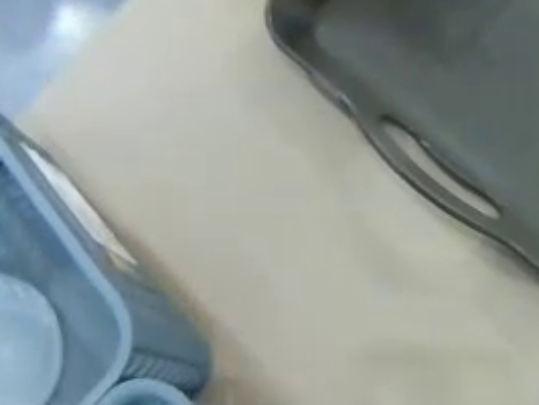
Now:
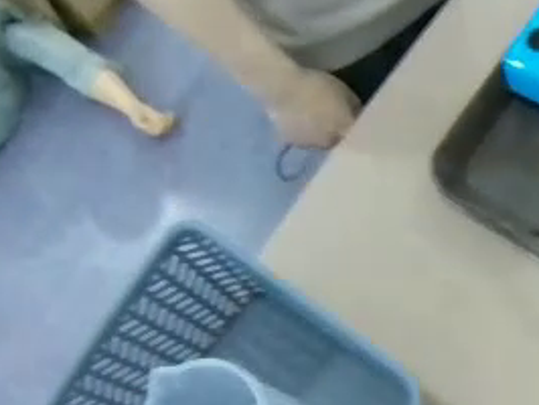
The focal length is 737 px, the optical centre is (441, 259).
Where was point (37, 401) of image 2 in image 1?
out of view
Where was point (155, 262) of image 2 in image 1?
out of view
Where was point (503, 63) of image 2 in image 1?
out of view
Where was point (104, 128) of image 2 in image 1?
out of view
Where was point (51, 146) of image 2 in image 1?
out of view
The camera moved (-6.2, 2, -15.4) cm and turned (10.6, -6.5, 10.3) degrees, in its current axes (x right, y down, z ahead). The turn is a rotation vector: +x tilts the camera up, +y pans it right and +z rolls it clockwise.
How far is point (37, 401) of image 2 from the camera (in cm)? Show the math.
Match in image 1: out of view, so can't triangulate
Estimated depth ≈ 167.8 cm
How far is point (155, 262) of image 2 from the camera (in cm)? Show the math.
Match in image 1: out of view, so can't triangulate
Estimated depth ≈ 48.9 cm
